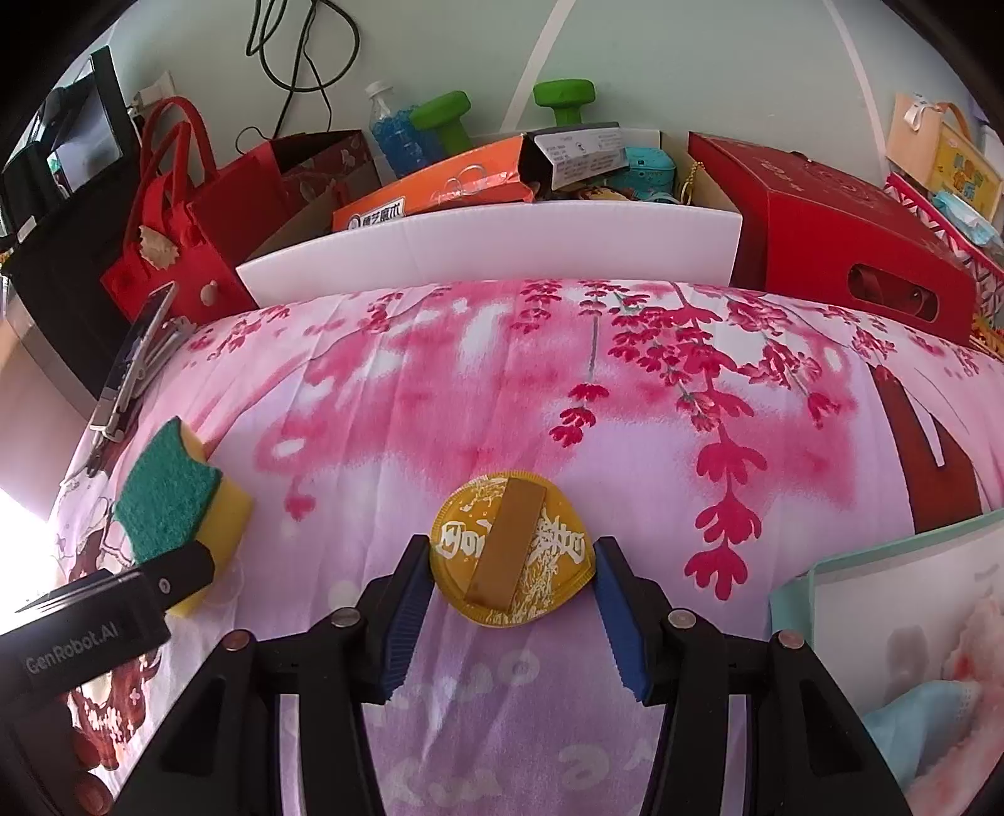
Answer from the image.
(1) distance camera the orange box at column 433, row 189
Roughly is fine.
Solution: 9 inches
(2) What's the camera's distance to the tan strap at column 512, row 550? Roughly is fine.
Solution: 4 inches
